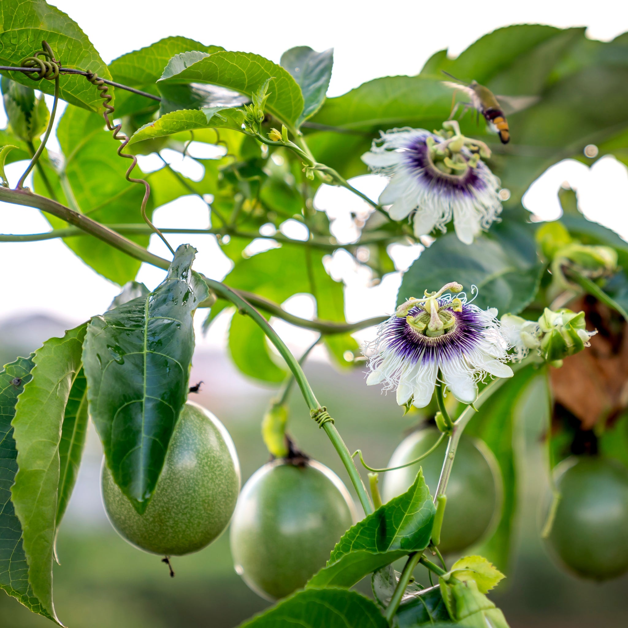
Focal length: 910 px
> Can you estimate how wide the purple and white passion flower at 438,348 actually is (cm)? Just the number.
6.2
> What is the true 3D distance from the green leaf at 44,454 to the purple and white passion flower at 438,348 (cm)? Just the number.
17.7
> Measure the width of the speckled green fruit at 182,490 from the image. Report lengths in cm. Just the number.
6.4
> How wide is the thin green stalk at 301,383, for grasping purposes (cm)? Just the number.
0.4
